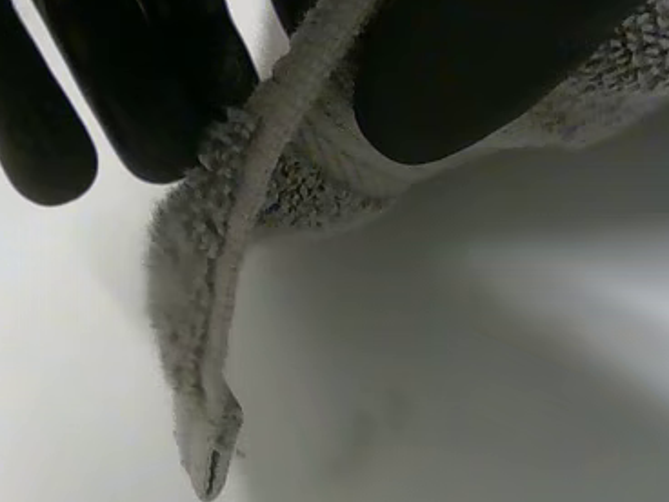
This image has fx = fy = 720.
What's the camera's distance to pixel 15,424?
a. 0.476 meters
b. 0.242 meters
c. 0.936 meters
b
Which has the larger distance to the camera, pixel 2,335 or pixel 89,464?
a. pixel 2,335
b. pixel 89,464
a
Tell which is farther away: pixel 37,455 or pixel 69,226.
a. pixel 69,226
b. pixel 37,455
a
